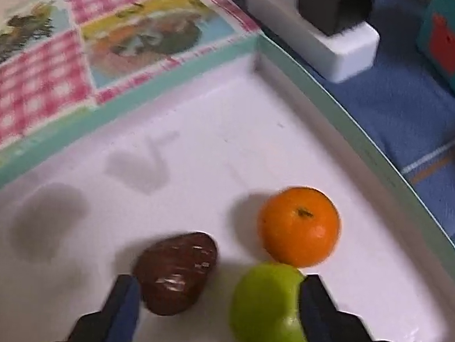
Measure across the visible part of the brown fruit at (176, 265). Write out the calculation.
Physical size ~ 3.2 cm
Edges: (166, 238), (191, 304)
Size in pixels = sqrt((191 - 166)**2 + (304 - 238)**2) = 71 px
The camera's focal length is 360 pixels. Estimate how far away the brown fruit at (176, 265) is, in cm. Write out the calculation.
Distance from the camera = focal length * physical size / size in pixels = 360 * 3.2 / 71 = 16.2 cm
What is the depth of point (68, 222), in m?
0.200
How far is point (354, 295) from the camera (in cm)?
16.6
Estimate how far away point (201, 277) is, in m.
0.158
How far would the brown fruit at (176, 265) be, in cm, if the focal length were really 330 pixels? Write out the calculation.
Distance from the camera = focal length * physical size / size in pixels = 330 * 3.2 / 71 = 14.9 cm
